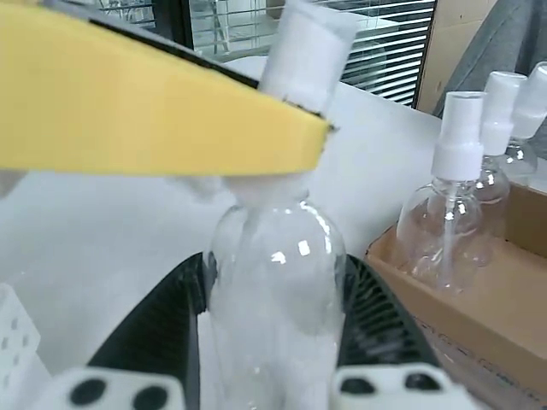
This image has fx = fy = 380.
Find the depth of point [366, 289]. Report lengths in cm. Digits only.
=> 11.1
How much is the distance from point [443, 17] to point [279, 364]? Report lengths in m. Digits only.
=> 1.213
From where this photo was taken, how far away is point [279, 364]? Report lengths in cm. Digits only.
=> 12.8
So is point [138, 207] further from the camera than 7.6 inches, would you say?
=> yes
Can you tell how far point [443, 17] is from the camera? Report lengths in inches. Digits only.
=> 42.9
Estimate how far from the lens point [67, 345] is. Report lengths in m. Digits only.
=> 0.238
